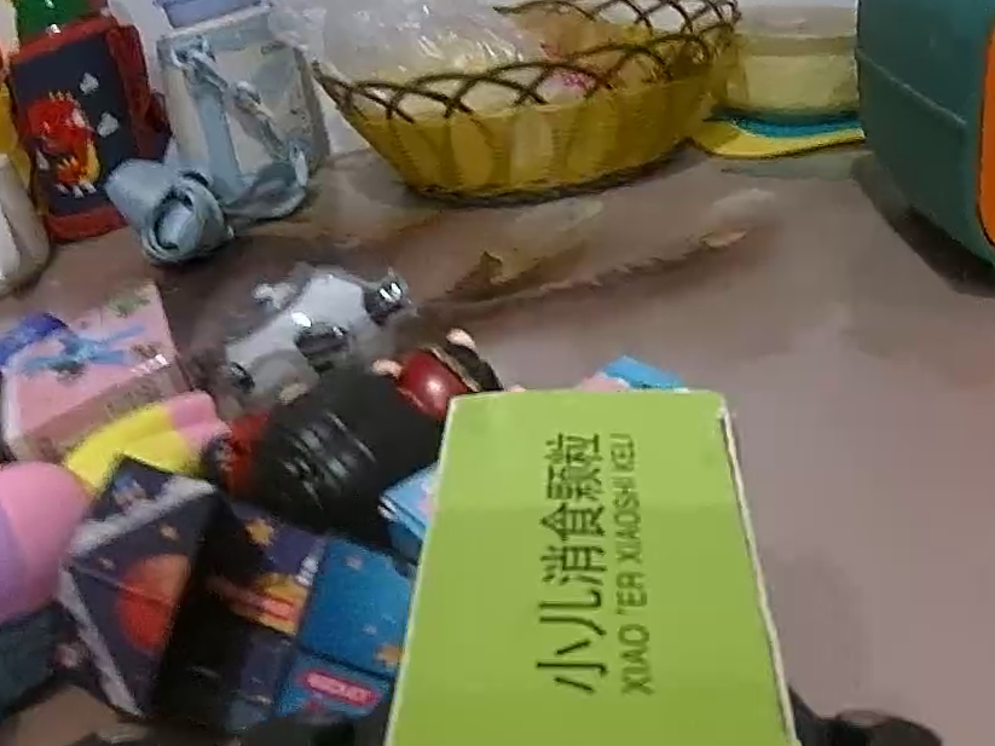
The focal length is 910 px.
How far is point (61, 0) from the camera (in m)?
0.459
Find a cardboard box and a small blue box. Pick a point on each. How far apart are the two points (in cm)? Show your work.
Cardboard box: at (590, 739), depth ≈ 9.1 cm
Small blue box: at (362, 597), depth ≈ 18.9 cm
Gap in the image plane ≈ 5.0 cm
Depth gap = 18.9 - 9.1 = 9.8 cm
Straight-line distance = √(gap in the image plane² + depth gap²) = √(5.0² + 9.8²) = 11.0 cm
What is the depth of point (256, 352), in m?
0.287
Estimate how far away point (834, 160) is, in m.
0.473
